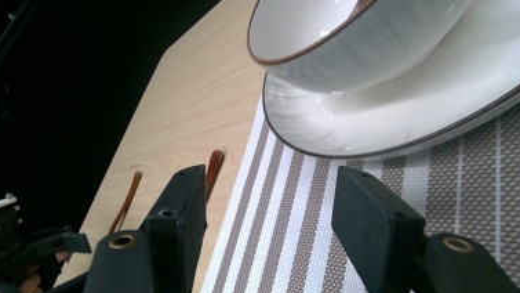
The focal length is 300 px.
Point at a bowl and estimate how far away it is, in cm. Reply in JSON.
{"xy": [333, 44], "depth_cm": 11.5}
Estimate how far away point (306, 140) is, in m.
0.18
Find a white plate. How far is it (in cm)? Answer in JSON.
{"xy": [388, 120], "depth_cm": 15.9}
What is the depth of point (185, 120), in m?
0.42
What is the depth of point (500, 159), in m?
0.12
